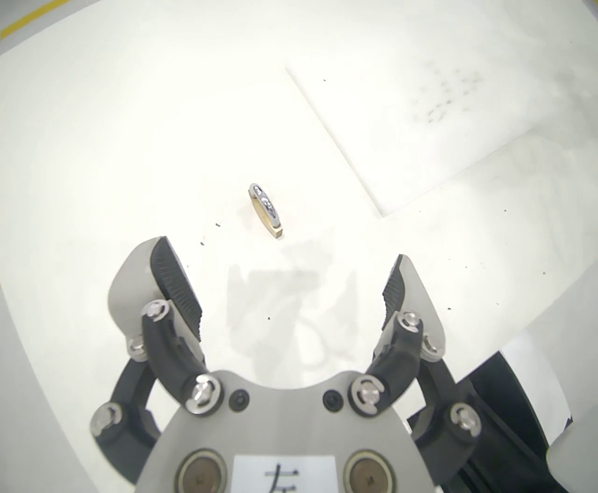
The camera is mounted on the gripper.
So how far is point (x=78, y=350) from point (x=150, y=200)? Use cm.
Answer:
16.2 centimeters
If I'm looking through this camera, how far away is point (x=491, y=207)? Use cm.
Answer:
24.1 centimeters
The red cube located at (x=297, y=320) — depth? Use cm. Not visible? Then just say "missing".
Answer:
missing
